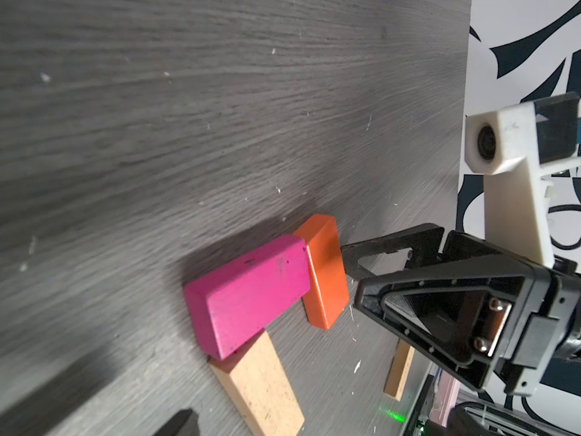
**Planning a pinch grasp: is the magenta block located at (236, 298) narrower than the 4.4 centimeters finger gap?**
Yes

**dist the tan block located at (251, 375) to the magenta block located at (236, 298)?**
Approx. 3.8 centimeters

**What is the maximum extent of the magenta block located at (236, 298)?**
Approx. 6.0 centimeters

